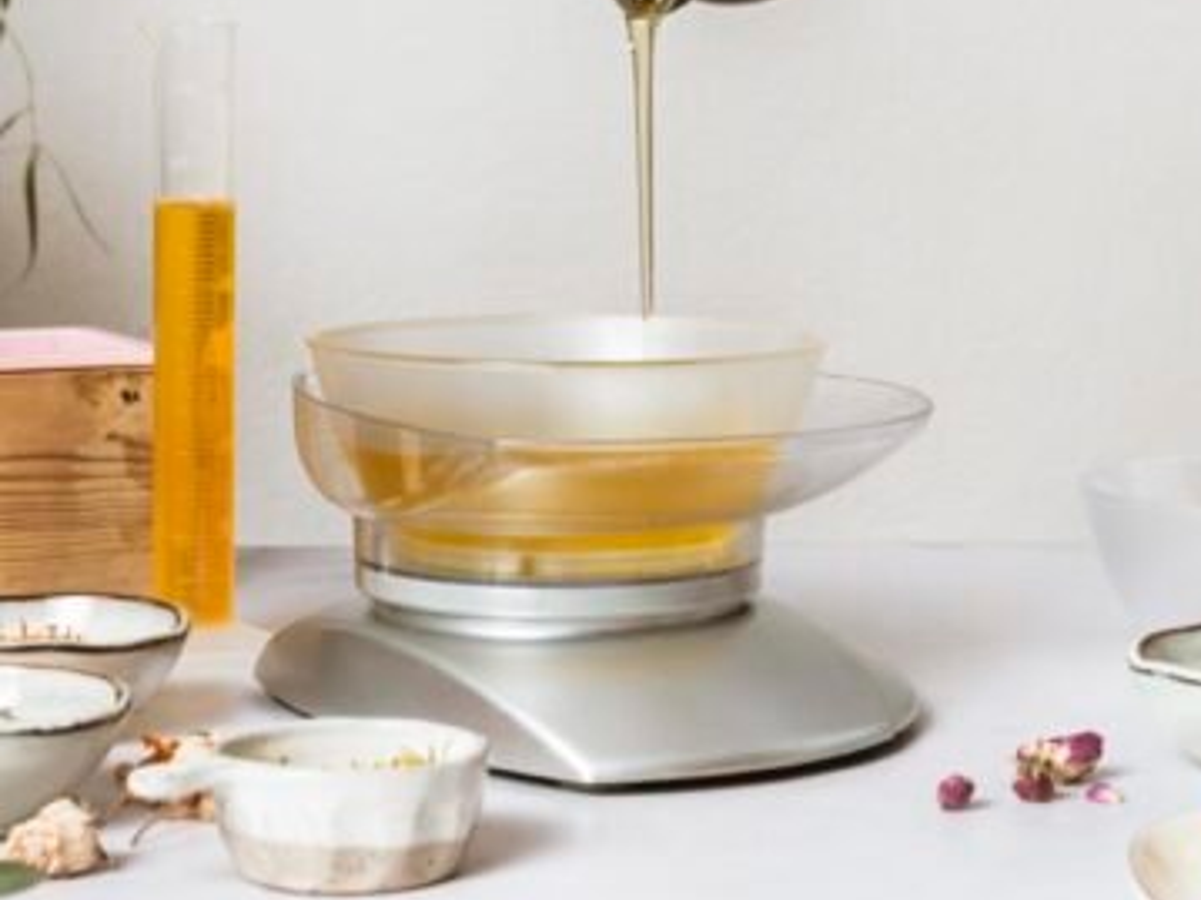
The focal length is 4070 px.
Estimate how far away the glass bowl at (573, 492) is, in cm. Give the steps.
Edges: (293, 428), (921, 428)
True size: about 18.4 cm
Size in pixels = 921 - 293 = 628 px
Distance from the camera = focal length * true size / size in pixels = 4070 * 18.4 / 628 = 119.2 cm
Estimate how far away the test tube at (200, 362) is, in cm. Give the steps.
Edges: (197, 23), (193, 620)
True size: about 20.7 cm
Size in pixels = sqrt((197 - 193)^2 + (620 - 23)^2) = 597 px
Distance from the camera = focal length * true size / size in pixels = 4070 * 20.7 / 597 = 141.1 cm
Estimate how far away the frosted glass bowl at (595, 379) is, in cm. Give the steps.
Edges: (313, 379), (815, 379)
True size: about 14.8 cm
Size in pixels = 815 - 313 = 502 px
Distance from the camera = focal length * true size / size in pixels = 4070 * 14.8 / 502 = 120.0 cm
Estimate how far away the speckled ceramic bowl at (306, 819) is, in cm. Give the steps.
Edges: (126, 787), (485, 787)
True size: about 9.1 cm
Size in pixels = 485 - 126 = 359 px
Distance from the camera = focal length * true size / size in pixels = 4070 * 9.1 / 359 = 103.2 cm
